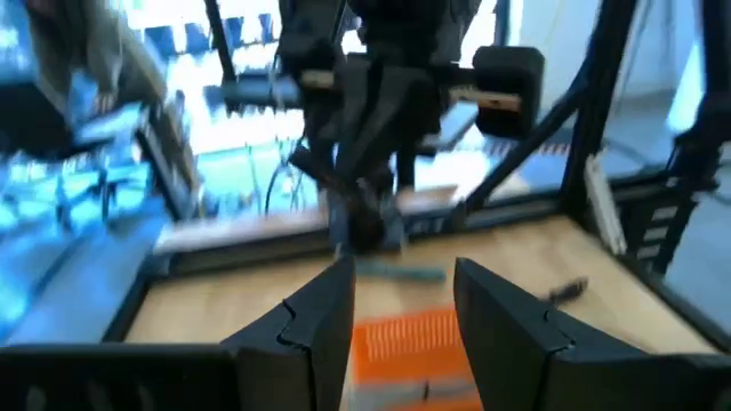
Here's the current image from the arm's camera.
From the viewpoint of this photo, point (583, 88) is 53 centimetres away.
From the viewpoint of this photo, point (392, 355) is 43 centimetres away.
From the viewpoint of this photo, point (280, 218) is 70 centimetres away.
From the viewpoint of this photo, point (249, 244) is 64 centimetres away.
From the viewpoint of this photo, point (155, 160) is 193 centimetres away.
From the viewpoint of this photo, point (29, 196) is 274 centimetres away.
